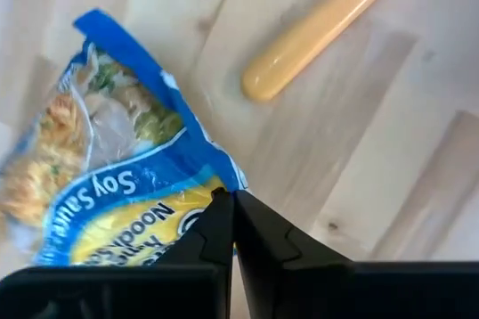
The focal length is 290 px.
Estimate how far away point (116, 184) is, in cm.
12.7
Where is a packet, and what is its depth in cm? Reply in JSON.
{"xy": [110, 172], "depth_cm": 12.7}
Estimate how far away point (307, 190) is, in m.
0.146
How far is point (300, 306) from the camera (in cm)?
5.3
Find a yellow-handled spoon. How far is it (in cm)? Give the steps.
Location: (298, 45)
Opposite edges: (292, 27), (318, 54)
Apparent size = √((318 - 292)² + (54 - 27)²) = 37 px
Actual size ≈ 1.7 cm
Distance from the camera = focal length × actual size / apparent size = 290 × 1.7 / 37 = 13.3 cm
